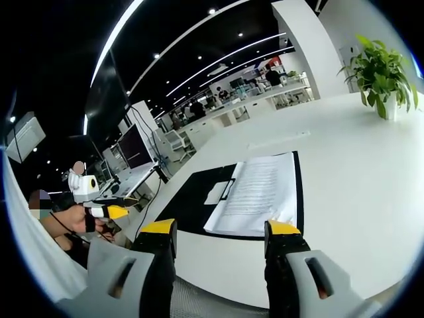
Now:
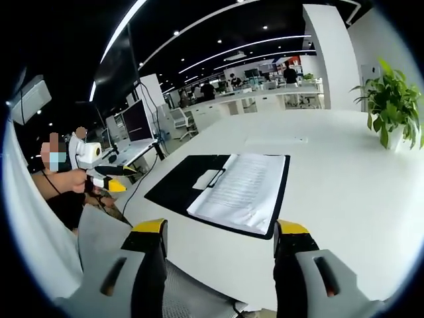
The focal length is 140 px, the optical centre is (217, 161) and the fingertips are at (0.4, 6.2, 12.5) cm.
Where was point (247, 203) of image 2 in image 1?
[267, 207]
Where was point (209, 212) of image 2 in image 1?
[228, 225]
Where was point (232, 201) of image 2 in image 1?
[250, 208]
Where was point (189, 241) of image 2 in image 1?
[213, 260]
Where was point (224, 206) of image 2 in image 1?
[243, 215]
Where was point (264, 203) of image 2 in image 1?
[284, 202]
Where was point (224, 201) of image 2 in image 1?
[242, 211]
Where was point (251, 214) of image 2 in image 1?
[276, 217]
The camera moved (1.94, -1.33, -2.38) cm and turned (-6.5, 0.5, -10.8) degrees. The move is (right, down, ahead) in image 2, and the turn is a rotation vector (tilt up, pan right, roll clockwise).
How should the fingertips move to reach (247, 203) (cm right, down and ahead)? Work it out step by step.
Same point in image 1: (267, 207)
Lens distortion: small
Without the rotation = (267, 207) rotated by (6.5, -0.5, 10.8) degrees = (256, 198)
Disparity in x = 256 − 247 = 9 px, too small to triangulate
Depth ≈ 31.7 cm
Right of the camera ≈ 7.0 cm
Down from the camera ≈ 9.9 cm
From the fingertips = (right, down, depth) − fingertips = (7.0, 9.9, 31.7) − (0.4, 6.2, 12.5) = (6.6, 3.7, 19.2) cm
Would closing now pinch that exact spot? no
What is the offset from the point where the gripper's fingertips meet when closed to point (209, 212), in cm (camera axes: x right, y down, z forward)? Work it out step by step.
Same point in image 1: (228, 225)
Lens distortion: small
Without the rotation = (228, 225) rotated by (6.5, -0.5, 10.8) degrees = (216, 207)
Disparity in x = 216 − 209 = 7 px, too small to triangulate
Depth ≈ 32.9 cm
Right of the camera ≈ -2.2 cm
Down from the camera ≈ 12.4 cm
From the fingertips = (right, down, depth) − fingertips = (-2.2, 12.4, 32.9) − (0.4, 6.2, 12.5) = (-2.6, 6.2, 20.4) cm
Would closing now pinch that exact spot? no
